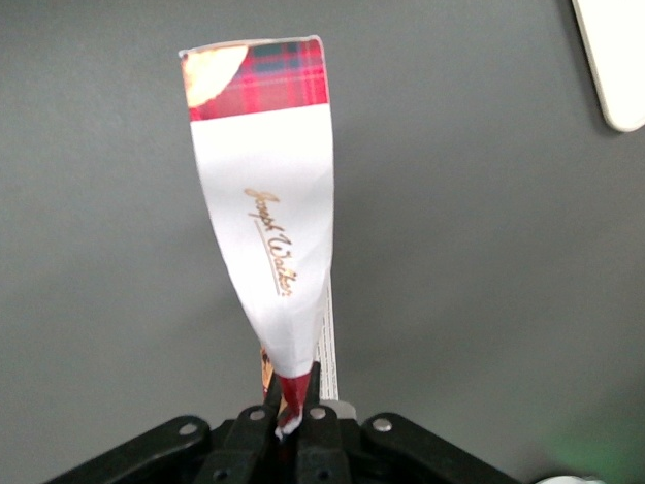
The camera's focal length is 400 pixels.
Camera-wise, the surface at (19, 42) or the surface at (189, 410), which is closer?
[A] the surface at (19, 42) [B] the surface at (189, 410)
A
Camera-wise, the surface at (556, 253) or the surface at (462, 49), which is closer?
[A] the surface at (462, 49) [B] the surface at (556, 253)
A
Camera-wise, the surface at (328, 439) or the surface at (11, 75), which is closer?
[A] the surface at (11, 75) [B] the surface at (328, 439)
B
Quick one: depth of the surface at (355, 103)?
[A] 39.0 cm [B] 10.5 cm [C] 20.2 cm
A
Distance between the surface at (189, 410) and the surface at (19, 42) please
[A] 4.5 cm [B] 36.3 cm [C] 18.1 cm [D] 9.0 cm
B
